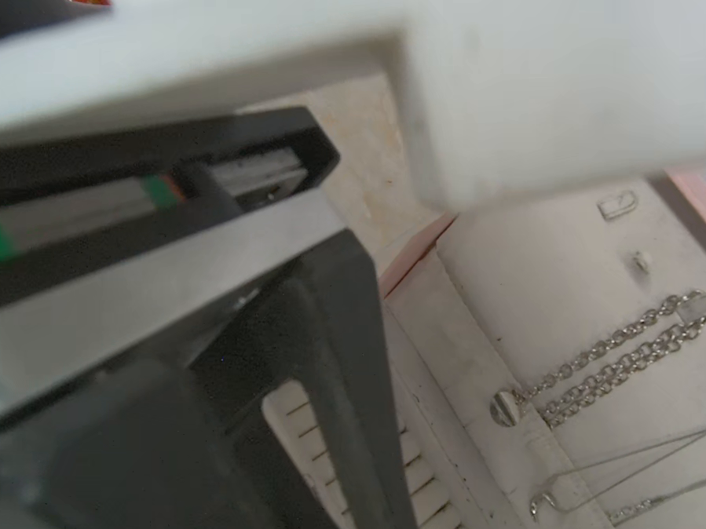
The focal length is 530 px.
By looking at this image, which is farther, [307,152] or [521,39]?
[307,152]

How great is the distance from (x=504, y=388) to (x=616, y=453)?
6.2 cm

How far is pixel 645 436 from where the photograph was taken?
0.216m

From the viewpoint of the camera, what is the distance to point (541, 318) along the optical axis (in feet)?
0.813

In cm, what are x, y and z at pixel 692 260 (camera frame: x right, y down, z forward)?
(13.4, -0.1, 19.1)

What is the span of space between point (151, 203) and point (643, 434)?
0.225 metres

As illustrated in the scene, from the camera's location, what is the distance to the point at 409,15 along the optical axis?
0.043 meters

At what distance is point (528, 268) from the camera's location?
0.250 meters

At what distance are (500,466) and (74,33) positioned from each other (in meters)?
0.273

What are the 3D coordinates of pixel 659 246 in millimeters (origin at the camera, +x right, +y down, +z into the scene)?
(125, -6, 200)

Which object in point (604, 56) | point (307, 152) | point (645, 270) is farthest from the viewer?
point (645, 270)

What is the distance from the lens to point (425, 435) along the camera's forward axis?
285 millimetres

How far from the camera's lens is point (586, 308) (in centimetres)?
22.9

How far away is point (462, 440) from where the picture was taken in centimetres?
28.4

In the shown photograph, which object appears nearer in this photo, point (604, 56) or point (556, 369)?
point (604, 56)

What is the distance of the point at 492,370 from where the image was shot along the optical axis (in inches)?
10.75

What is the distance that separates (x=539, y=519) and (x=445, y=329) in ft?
0.348

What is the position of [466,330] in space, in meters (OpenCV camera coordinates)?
(0.064, 0.035, 0.284)

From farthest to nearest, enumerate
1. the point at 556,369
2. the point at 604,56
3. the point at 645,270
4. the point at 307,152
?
the point at 556,369 > the point at 645,270 > the point at 307,152 > the point at 604,56

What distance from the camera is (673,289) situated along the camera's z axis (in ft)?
0.649

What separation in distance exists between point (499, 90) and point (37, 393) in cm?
5.0

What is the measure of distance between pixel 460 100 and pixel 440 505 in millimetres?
271

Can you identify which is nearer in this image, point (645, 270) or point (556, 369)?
point (645, 270)
